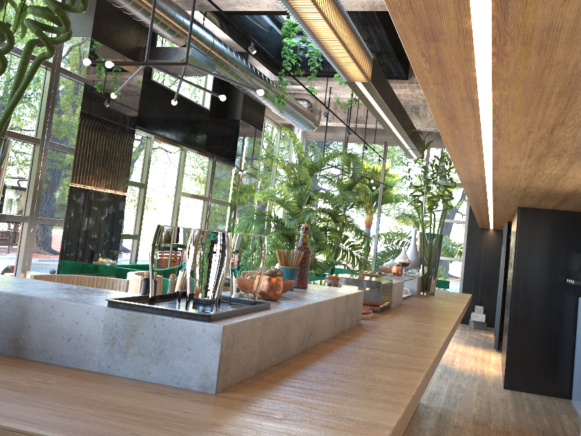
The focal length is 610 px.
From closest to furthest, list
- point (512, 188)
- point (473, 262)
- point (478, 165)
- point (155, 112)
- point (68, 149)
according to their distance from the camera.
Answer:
1. point (478, 165)
2. point (512, 188)
3. point (68, 149)
4. point (155, 112)
5. point (473, 262)

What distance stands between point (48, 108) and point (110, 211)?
1330mm

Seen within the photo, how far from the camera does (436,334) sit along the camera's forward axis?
9.04ft

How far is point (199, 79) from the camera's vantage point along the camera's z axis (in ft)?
31.4

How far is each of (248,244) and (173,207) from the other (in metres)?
7.84

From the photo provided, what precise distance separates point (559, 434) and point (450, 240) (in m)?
8.24

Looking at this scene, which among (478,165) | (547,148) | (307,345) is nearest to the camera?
(307,345)

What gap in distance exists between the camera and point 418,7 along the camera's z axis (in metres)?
1.53

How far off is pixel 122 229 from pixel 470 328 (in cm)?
722

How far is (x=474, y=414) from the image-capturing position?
18.2ft

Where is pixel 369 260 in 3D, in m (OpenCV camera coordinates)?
(1.77, 0.96, 13.73)

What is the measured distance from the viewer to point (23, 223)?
6.51 meters

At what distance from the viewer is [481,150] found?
3477 mm

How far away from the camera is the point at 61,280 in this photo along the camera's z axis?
9.88 ft

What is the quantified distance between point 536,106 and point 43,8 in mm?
1781

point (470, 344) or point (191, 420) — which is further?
point (470, 344)

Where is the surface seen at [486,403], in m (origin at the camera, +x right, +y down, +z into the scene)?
(1.93, 1.82, 6.03)

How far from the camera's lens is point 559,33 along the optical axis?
158 centimetres

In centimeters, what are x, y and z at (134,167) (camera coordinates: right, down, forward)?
(-208, -68, 829)

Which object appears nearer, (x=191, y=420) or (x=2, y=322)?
(x=191, y=420)

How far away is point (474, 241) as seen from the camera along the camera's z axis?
42.0 feet

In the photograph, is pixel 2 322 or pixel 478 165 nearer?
pixel 2 322

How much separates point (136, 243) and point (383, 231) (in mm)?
6670
